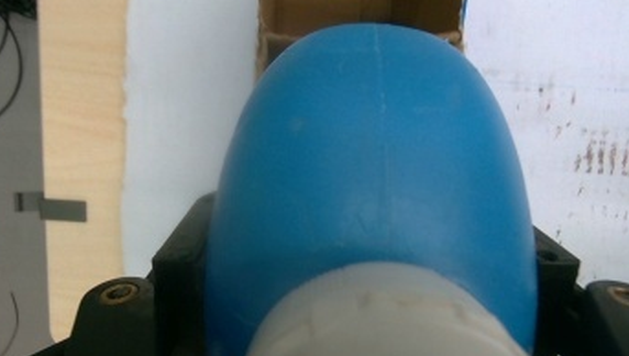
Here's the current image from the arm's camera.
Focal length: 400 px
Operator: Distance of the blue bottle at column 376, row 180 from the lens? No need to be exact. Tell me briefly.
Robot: About 7cm.
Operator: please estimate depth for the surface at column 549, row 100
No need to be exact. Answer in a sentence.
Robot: It's about 36cm away.
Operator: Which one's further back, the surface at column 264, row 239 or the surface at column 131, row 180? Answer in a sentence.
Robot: I'd go with the surface at column 131, row 180.
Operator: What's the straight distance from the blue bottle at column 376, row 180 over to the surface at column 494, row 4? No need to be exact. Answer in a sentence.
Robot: It's about 36cm.
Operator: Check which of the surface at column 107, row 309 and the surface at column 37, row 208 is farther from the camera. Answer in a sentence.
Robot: The surface at column 37, row 208 is the farther one.
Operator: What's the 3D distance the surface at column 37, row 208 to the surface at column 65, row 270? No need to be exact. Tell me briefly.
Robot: Straight line: 7cm.
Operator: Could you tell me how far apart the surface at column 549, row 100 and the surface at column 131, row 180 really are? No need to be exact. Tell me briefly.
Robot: Roughly 40cm.
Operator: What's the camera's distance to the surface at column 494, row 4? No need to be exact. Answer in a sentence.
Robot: Its depth is about 36cm.
